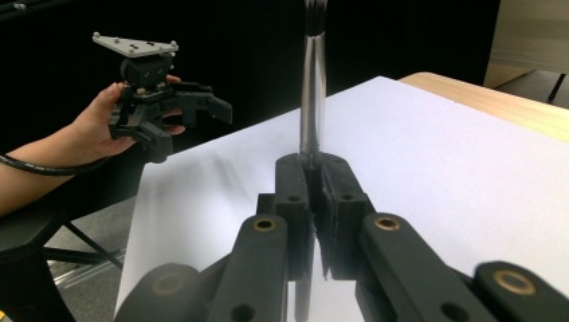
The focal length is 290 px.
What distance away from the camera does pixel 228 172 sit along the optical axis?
0.441m

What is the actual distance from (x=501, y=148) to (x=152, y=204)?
456mm

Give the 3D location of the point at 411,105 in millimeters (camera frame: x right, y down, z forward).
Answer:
(204, -88, 466)

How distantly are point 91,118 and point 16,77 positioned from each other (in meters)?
0.762

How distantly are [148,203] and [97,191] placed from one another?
0.632 m

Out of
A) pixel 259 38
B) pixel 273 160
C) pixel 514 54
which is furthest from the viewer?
pixel 514 54

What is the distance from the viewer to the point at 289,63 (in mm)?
963

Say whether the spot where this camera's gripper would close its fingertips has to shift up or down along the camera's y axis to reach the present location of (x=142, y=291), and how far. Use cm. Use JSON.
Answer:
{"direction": "down", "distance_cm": 1.8}

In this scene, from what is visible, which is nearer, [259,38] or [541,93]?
[259,38]

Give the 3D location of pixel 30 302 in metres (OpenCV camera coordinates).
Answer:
(-0.367, 0.206, 0.420)

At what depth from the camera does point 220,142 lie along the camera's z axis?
21.08 inches

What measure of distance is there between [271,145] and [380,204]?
8.59 inches

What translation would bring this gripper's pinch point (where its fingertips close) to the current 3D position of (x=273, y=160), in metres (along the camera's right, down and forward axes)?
(-0.025, -0.007, 0.325)

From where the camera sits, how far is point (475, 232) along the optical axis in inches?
9.96

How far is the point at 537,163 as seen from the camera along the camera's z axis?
30.0 centimetres

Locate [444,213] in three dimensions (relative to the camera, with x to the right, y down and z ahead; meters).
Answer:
(0.154, 0.051, 0.278)

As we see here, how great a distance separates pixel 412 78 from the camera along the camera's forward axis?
1.973ft

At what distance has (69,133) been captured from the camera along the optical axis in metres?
0.369

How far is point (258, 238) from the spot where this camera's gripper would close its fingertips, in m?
0.050

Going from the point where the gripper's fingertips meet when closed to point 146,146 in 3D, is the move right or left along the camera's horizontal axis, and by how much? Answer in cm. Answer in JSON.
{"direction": "left", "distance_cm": 15.8}

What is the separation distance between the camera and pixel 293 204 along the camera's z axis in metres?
0.079

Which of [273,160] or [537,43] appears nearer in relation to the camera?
[273,160]

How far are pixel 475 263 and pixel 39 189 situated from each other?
518 millimetres

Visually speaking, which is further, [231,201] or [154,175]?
[154,175]

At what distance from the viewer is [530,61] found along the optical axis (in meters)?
1.320

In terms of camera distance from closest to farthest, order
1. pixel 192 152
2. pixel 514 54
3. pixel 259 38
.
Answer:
1. pixel 192 152
2. pixel 259 38
3. pixel 514 54

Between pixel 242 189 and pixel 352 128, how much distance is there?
0.642ft
